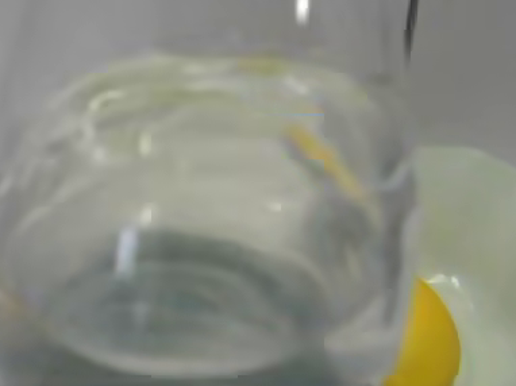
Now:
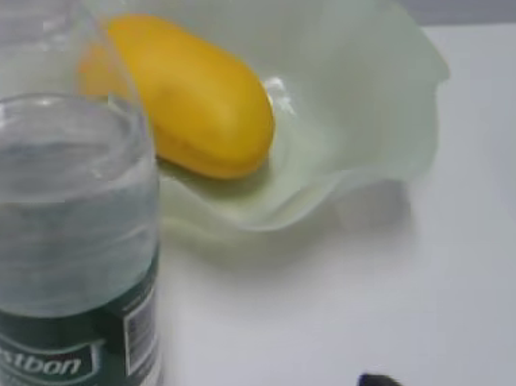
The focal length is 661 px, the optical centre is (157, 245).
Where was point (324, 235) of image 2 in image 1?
out of view
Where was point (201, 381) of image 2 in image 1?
out of view
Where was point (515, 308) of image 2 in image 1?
out of view
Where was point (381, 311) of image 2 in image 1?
out of view
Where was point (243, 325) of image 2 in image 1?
out of view
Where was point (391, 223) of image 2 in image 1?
out of view
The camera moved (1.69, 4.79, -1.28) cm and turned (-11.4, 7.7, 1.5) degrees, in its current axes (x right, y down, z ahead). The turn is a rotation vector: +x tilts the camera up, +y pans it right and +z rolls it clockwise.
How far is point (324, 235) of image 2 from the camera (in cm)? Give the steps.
Same point in image 1: out of view, so can't triangulate
Depth by eye ≈ 30.1 cm
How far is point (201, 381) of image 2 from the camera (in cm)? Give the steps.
Same point in image 1: out of view, so can't triangulate
Depth by eye ≈ 24.2 cm
